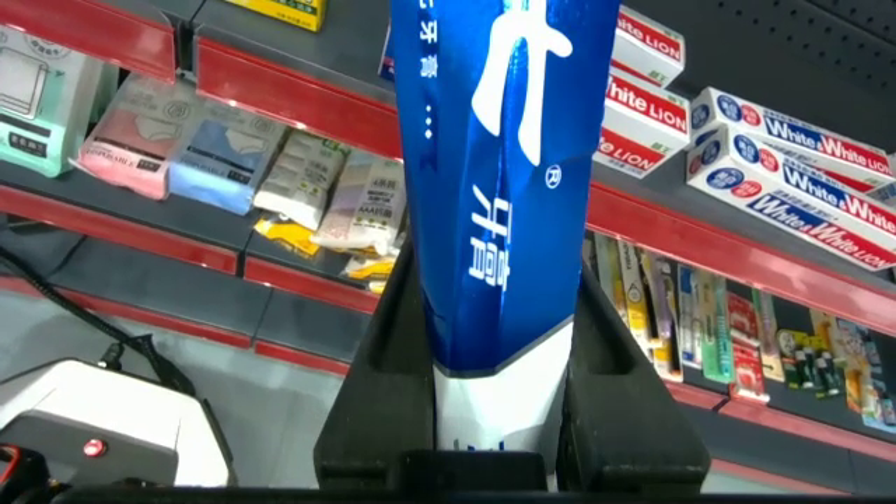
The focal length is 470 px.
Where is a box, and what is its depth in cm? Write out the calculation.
Position in the image: (742, 172)
Edges: (783, 228), (811, 168)
Size in the image = √((811 - 783)² + (228 - 168)²) = 66 px
True size ≈ 5.3 cm
Depth = focal length × true size / size in the image = 470 × 5.3 / 66 = 37.7 cm
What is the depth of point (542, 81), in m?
0.06
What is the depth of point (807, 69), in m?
0.54
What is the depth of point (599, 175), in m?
0.37
